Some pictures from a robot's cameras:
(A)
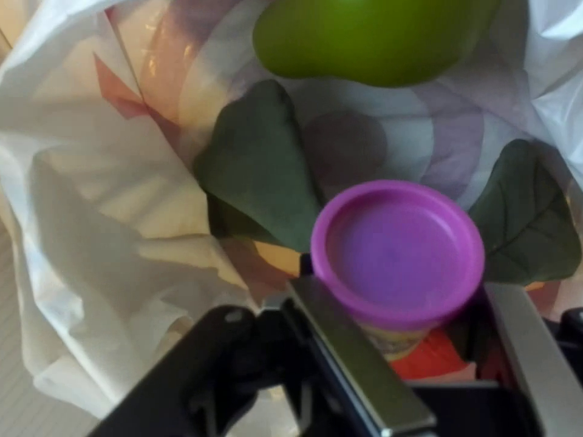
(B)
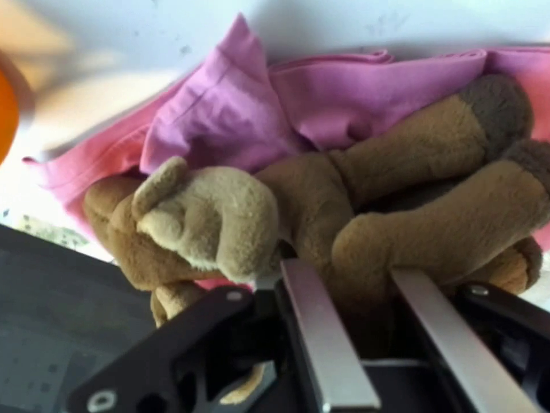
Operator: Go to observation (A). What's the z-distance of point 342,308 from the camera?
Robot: around 11.3 cm
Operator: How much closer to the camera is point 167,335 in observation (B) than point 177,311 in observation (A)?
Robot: 9.9 cm
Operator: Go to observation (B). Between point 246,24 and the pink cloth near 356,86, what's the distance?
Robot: around 4.6 cm
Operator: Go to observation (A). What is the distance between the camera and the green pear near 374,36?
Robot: around 13.4 cm
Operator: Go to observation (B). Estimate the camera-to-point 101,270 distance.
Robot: around 99.6 cm
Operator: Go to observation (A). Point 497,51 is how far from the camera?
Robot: around 18.1 cm
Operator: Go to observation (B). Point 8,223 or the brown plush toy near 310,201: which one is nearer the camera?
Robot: the brown plush toy near 310,201
